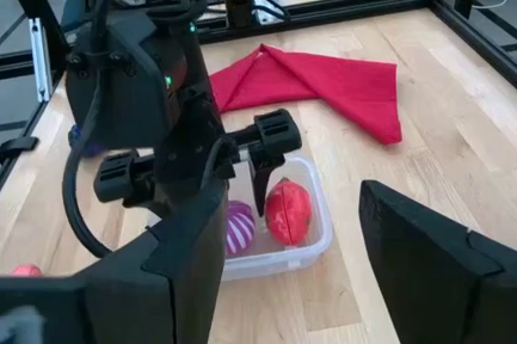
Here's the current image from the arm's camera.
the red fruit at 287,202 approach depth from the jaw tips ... 23.3 cm
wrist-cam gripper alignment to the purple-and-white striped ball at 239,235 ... 2.7 cm to the left, 17.0 cm down
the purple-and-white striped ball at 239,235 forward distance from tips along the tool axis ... 21.4 cm
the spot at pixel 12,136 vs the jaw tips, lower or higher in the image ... higher
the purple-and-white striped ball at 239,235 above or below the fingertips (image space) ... below
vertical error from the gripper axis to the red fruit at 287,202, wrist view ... 14.4 cm down
